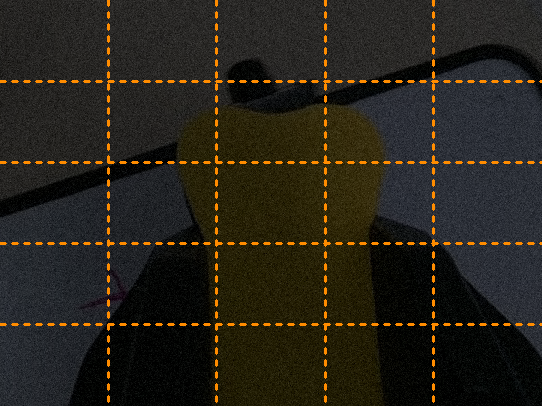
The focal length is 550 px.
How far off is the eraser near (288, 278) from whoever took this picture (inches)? Close to 4 in.
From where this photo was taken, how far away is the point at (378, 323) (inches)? 3 in, roughly.
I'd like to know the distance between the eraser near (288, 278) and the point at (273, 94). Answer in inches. 2 in or so.
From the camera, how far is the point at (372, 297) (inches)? I'd say 3 in.
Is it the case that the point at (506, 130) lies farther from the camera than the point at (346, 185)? Yes
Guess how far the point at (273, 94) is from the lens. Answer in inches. That's 5 in.
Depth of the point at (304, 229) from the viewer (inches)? About 4 in.
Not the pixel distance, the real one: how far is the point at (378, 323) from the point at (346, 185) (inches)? Around 1 in, point to point.
